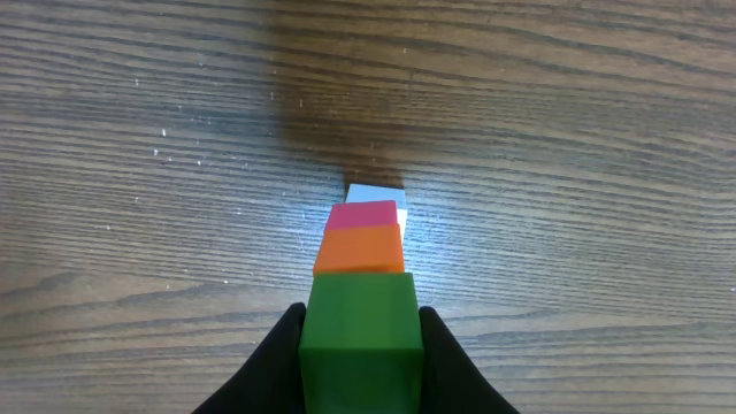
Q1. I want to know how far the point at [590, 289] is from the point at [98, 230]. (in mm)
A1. Somewhere around 258 mm.

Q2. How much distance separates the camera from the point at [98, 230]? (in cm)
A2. 19.4 cm.

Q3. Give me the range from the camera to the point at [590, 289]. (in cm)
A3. I'd say 19.6 cm.

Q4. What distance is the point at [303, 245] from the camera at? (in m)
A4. Looks like 0.193 m.

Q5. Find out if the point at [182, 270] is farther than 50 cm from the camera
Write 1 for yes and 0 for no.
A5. 0

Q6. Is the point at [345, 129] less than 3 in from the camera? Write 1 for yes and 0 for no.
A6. 0

